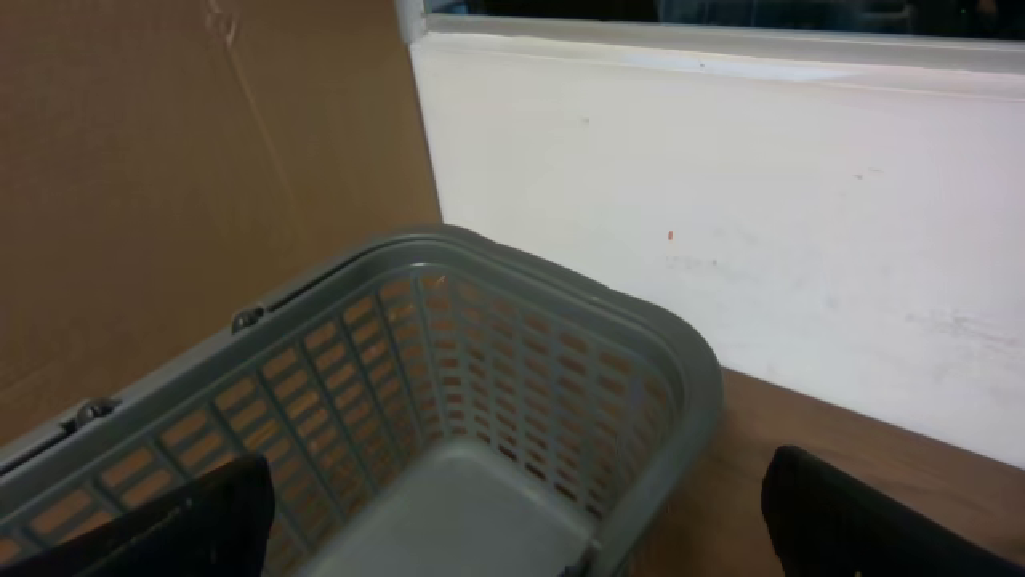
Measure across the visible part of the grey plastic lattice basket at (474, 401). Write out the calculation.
Real size ≈ 34.9 cm
Edge pixels: (119, 400), (720, 403)
Apparent size = √((720 − 119)² + (403 − 400)²) = 601 px
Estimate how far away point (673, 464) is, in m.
0.24
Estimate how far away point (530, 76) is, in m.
0.59
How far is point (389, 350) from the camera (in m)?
0.46
